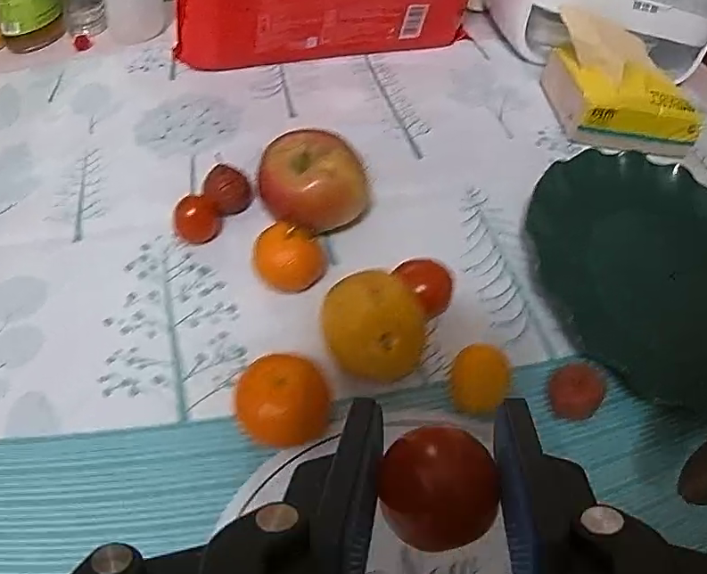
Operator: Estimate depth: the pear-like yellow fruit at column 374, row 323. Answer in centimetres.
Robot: Depth: 25.9 centimetres.
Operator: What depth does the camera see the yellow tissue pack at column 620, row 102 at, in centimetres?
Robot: About 41.0 centimetres.
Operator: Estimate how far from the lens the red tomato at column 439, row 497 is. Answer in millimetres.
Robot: It's roughly 103 millimetres from the lens.
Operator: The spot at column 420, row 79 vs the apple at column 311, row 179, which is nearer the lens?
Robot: The closer one is the apple at column 311, row 179.
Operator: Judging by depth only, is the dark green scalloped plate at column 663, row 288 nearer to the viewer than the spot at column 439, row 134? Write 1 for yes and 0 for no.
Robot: 1
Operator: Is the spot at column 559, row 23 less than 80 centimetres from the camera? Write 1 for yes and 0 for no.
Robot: 1
